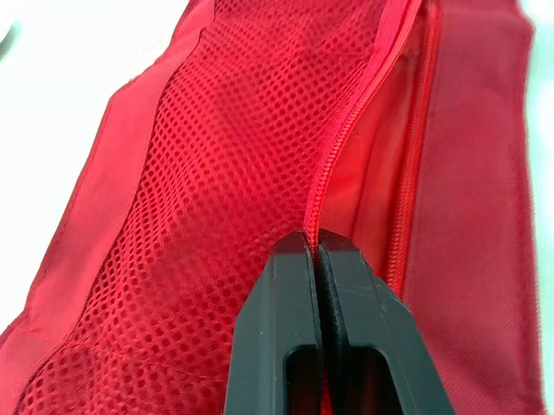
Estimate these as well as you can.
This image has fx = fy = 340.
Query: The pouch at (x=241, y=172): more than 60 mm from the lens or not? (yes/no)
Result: Yes
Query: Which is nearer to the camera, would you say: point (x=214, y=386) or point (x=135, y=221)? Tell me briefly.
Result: Point (x=214, y=386) is in front.
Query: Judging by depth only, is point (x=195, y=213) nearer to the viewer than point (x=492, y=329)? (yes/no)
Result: No
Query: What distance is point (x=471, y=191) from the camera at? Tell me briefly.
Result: Roughly 113 mm.
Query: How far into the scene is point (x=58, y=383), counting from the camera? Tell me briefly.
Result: That's 100 mm.
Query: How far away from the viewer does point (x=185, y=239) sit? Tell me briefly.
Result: Estimated at 111 mm.
